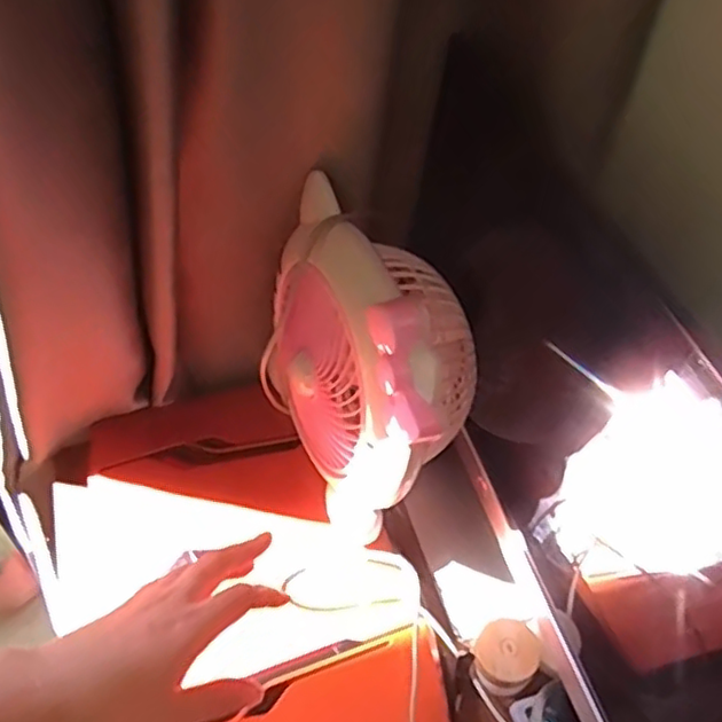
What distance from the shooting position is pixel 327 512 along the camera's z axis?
2.221 ft

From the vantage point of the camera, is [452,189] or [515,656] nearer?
[515,656]

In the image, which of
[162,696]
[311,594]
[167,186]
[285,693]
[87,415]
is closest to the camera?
[162,696]

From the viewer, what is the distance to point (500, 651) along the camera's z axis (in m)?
0.60

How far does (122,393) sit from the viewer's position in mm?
708

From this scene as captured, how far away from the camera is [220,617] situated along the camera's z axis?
15.69 inches

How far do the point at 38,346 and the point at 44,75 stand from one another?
0.26m

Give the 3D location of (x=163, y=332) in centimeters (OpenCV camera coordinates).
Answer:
(-18.0, -2.6, 65.6)

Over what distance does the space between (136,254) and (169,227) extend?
0.114 feet

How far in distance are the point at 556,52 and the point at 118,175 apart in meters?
0.35

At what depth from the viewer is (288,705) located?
581mm

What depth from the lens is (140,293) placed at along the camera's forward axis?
600 millimetres

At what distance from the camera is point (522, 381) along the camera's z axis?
0.70 meters

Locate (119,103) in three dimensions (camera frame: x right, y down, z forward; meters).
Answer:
(-0.153, -0.163, 0.456)

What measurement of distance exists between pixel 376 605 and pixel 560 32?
504mm

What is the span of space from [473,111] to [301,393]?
0.29 m

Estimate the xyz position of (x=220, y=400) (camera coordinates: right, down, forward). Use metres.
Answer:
(-0.150, 0.042, 0.771)

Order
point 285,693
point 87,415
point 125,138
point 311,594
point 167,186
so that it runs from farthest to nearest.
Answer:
point 87,415 → point 311,594 → point 285,693 → point 167,186 → point 125,138

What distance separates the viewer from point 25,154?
416mm

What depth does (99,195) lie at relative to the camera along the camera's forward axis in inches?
19.09

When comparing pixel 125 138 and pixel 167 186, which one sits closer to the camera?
pixel 125 138

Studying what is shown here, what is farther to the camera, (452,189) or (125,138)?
(452,189)

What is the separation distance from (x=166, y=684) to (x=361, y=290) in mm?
294
